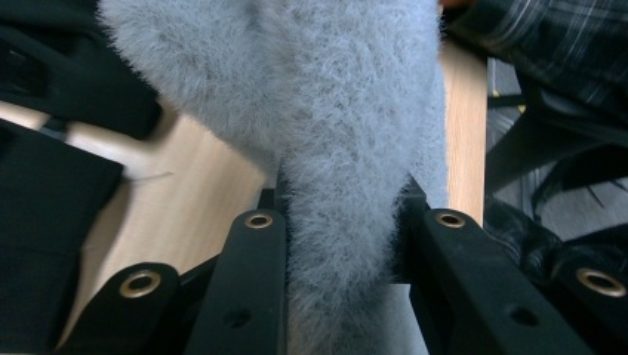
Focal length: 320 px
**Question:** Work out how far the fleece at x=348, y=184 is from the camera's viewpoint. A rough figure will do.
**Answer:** In camera coordinates, the fleece at x=348, y=184 has a depth of 8 centimetres.

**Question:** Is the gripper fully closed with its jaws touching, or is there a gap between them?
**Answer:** gap between the jaws

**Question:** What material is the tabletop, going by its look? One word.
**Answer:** wood

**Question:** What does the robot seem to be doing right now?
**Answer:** gripping a fuzzy grey item

